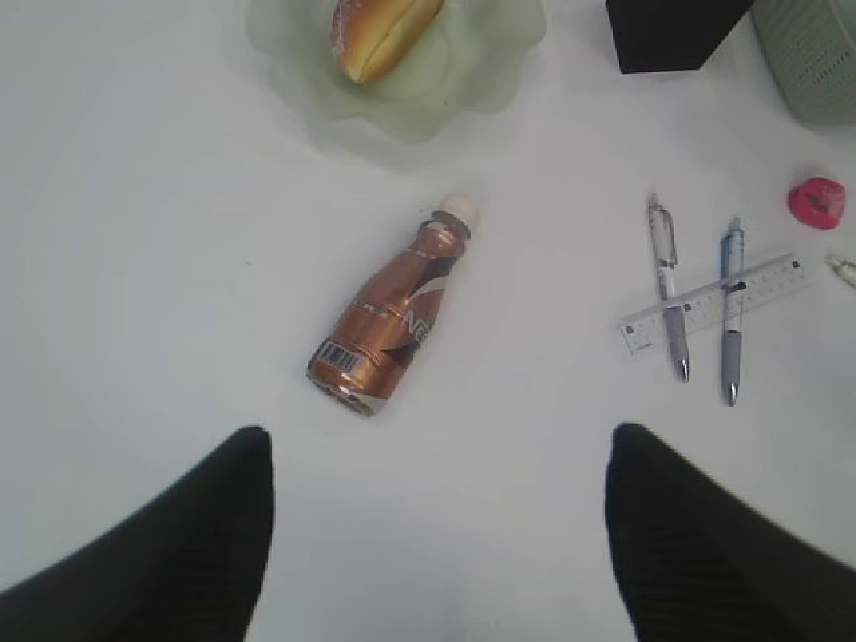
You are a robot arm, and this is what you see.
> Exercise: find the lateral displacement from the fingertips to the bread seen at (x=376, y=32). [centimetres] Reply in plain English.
For the bread seen at (x=376, y=32): 4.3cm left.
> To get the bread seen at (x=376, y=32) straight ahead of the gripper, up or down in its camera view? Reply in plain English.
Up, in the image.
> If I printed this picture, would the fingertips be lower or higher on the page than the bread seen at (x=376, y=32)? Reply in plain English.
In the picture, the fingertips appear lower than the bread seen at (x=376, y=32).
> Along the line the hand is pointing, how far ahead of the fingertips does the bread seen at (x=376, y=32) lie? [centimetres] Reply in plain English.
About 41.2cm.
